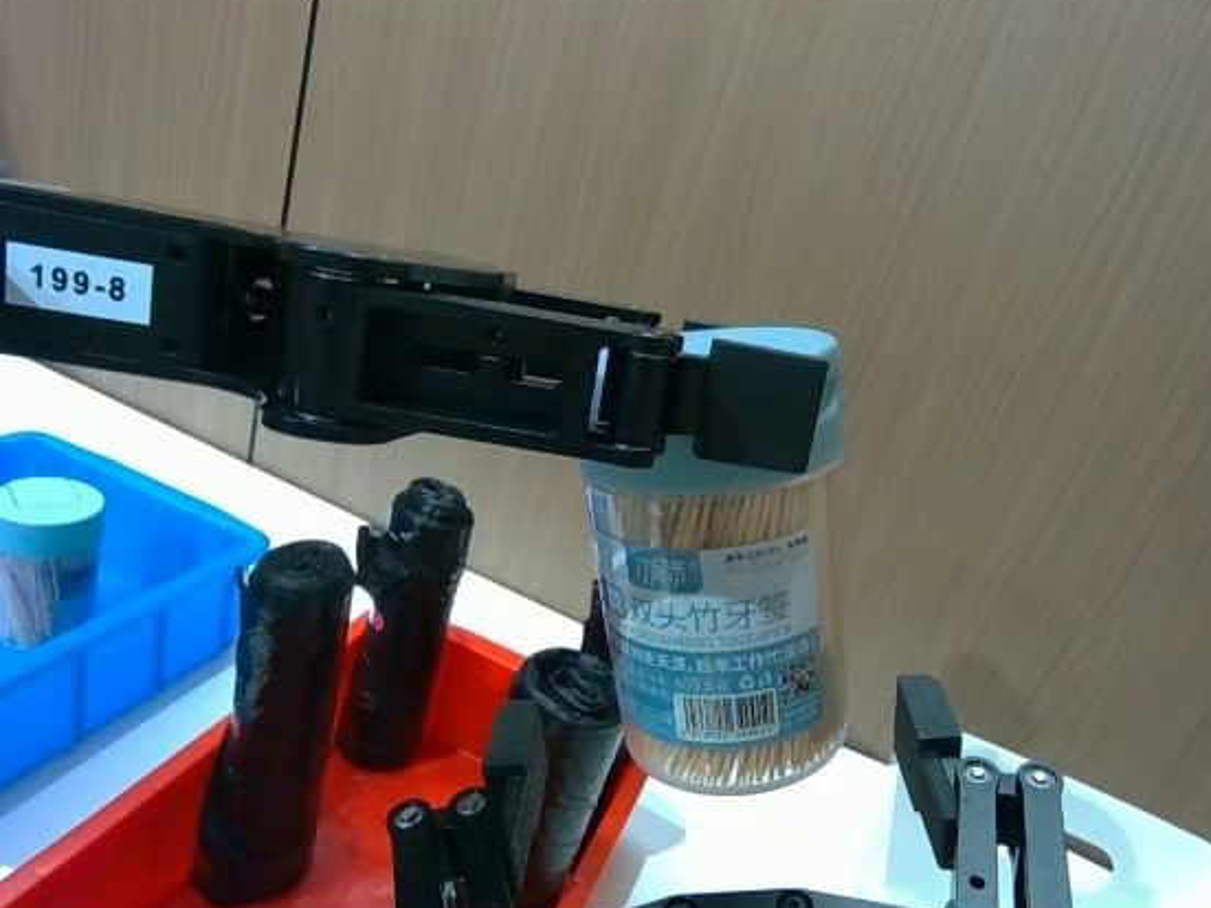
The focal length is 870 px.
What's the black roll at pixel column 256, row 836's width? Use a full sentence.
The breadth of the black roll at pixel column 256, row 836 is about 3.9 centimeters.
When you look at this photo, can you tell me which of the two, the black roll at pixel column 256, row 836 or the pale blue lid at pixel column 51, row 517, is positioned farther away from the camera that took it? Use a full sentence.
Out of the black roll at pixel column 256, row 836 and the pale blue lid at pixel column 51, row 517, the one further from the camera is the pale blue lid.
Judging from the image, how far is the black roll at pixel column 256, row 836 from the pale blue lid at pixel column 51, row 517? Use a full sentence.
The direct distance between the black roll at pixel column 256, row 836 and the pale blue lid at pixel column 51, row 517 works out to 20.9 centimeters.
